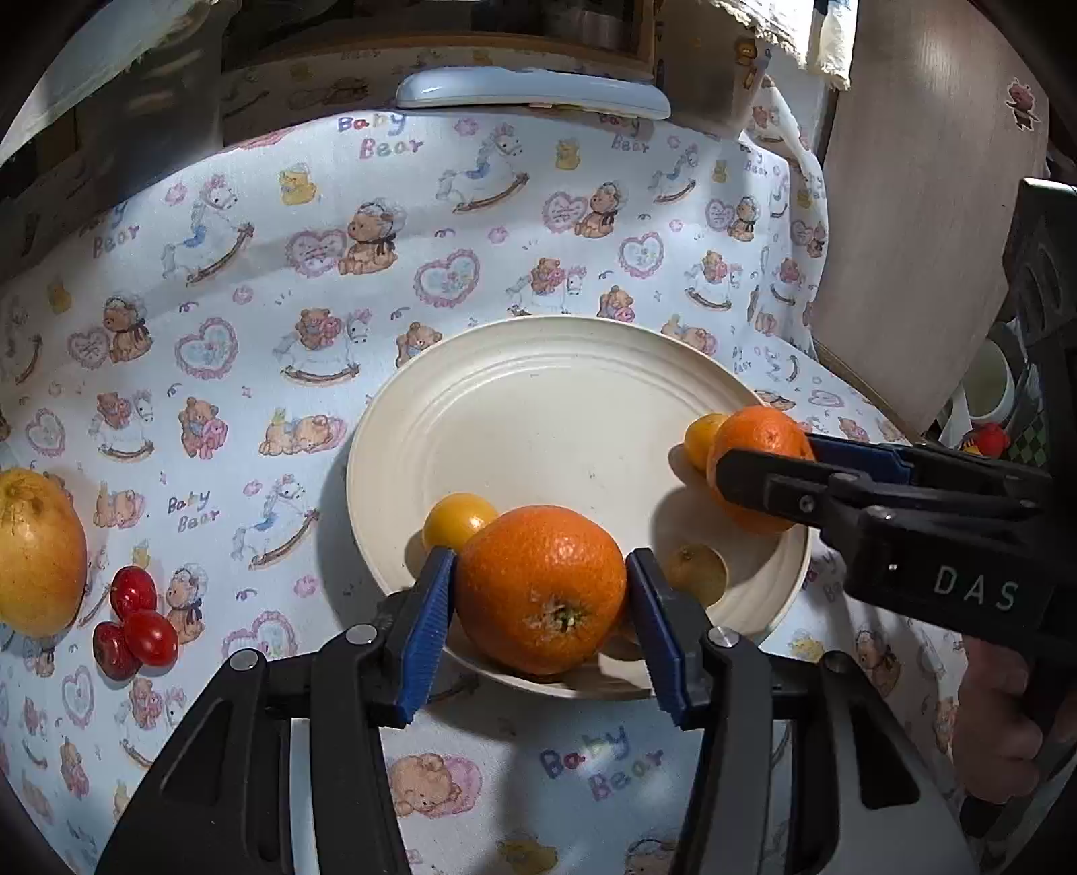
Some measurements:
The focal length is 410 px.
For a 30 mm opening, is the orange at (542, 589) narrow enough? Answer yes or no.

no

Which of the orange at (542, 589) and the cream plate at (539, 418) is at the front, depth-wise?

the orange

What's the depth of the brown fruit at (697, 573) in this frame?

12.9 cm

